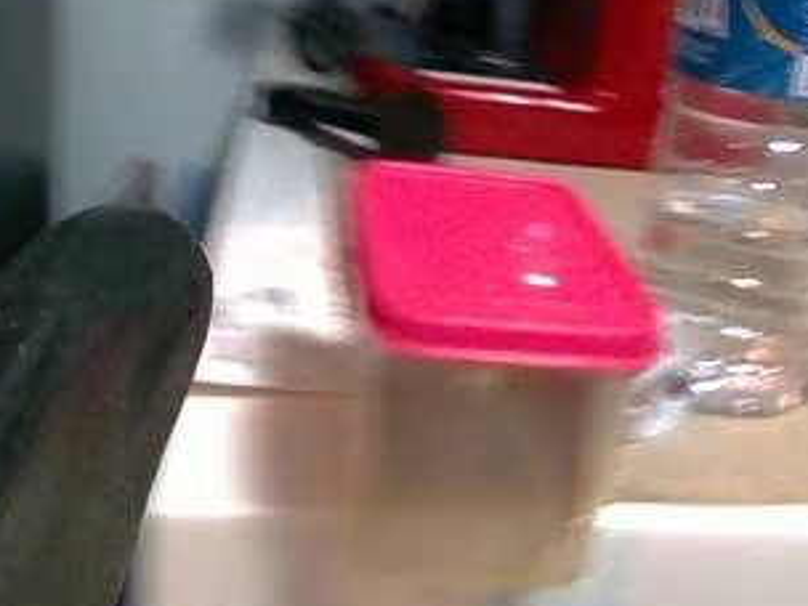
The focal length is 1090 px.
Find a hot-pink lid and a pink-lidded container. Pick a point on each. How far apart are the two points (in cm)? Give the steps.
Hot-pink lid: pixel (482, 264), depth ≈ 22.9 cm
Pink-lidded container: pixel (511, 317), depth ≈ 20.9 cm
Gap across the image ≈ 1.0 cm
Depth gap = 22.9 - 20.9 = 2.0 cm
Total distance = √(gap across the image² + depth gap²) = √(1.0² + 2.0²) = 2.2 cm
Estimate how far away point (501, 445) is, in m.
0.225
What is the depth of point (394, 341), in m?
0.205
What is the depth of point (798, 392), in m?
0.339
